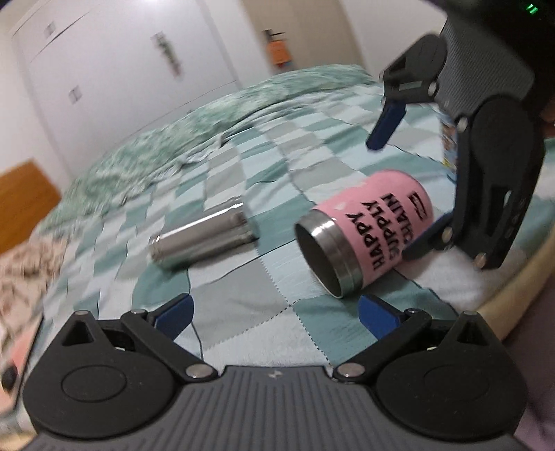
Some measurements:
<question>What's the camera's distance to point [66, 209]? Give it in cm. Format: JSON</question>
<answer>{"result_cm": 93.0}</answer>
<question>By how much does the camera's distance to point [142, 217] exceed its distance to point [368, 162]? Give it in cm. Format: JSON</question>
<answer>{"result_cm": 22.2}</answer>
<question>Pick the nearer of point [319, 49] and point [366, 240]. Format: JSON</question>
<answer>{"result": "point [366, 240]"}</answer>
